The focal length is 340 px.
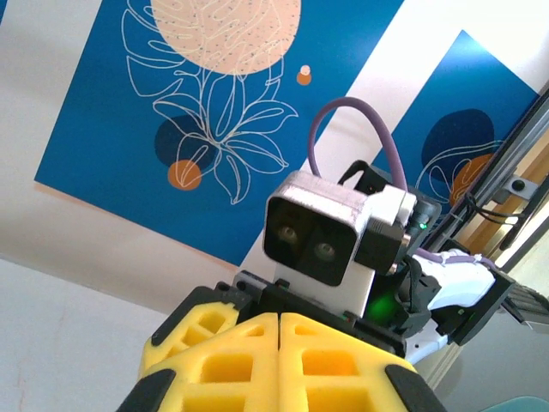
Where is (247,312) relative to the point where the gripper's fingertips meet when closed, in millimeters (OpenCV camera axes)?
(-15, 19, 76)

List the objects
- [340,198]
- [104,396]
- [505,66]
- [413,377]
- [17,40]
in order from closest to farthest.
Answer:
1. [413,377]
2. [340,198]
3. [104,396]
4. [17,40]
5. [505,66]

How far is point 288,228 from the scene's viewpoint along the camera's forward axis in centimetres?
15.0

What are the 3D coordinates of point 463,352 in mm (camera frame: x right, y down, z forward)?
(1002, 780, 1775)

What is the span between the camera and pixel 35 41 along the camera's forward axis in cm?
51.8

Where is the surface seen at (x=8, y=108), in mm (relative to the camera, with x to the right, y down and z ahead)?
(-438, -159, 548)

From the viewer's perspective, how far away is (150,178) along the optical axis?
2.060 ft

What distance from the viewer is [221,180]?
2.137 feet

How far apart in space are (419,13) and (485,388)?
2.154 metres

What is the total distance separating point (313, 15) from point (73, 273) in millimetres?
668

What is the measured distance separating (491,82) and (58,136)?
812 millimetres

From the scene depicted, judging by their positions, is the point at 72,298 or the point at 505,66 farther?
the point at 505,66

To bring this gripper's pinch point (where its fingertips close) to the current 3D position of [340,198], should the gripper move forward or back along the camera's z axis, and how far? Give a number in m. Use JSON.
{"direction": "forward", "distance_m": 0.048}

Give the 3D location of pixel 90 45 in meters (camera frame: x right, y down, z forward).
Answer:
(-0.294, -0.254, 0.531)

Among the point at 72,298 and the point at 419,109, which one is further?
the point at 419,109

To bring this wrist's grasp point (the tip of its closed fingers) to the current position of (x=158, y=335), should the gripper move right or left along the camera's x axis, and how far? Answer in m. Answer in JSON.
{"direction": "left", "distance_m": 0.051}

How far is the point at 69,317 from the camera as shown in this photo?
21.71 inches

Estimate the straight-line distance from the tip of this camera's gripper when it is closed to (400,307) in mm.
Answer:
203

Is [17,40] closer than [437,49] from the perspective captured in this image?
Yes

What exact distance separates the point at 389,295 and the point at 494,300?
0.257m

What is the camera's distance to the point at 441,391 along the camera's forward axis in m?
1.888

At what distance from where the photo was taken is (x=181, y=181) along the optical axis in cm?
63.9

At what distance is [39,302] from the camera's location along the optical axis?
545 millimetres

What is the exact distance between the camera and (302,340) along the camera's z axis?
74 millimetres

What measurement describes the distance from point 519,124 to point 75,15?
2.755 ft

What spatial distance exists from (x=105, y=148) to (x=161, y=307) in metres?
0.360

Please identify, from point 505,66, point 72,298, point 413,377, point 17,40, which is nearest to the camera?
point 413,377
